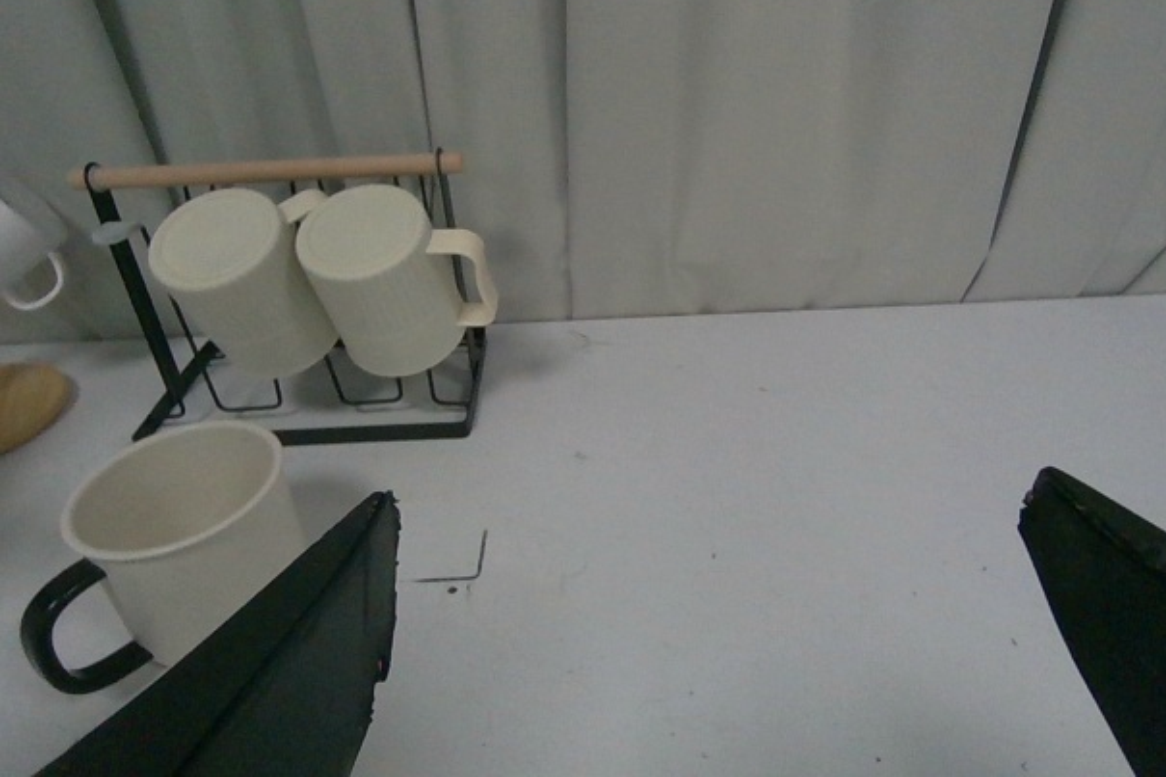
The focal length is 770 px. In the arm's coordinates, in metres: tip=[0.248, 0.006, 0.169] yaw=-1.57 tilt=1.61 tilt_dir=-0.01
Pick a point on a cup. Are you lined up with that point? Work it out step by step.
Cup: at (374, 257)
Where the gripper would land, going straight down: below the picture
Gap right in the picture ≈ -0.144 m
Gap up in the picture ≈ 0.313 m
Picture right, in the arm's axes = (cos(yaw), sin(yaw)) = (cos(-1.57), sin(-1.57)) = (0.001, -1.000)
Picture up, in the arm's axes = (-sin(yaw), cos(yaw)) = (1.000, 0.001)
Move = gap right × picture right + gap up × picture up = -0.144 × (0.001, -1.000) + 0.313 × (1.000, 0.001) = (0.313, 0.144) m
Goal = tip + move = (0.248, 0.006) + (0.313, 0.144) = (0.561, 0.150) m
Distance to move = √(0.313² + 0.144²) = 0.345 m
Lined up (within 0.02 m)? 0.345 ≥ 0.02, so no
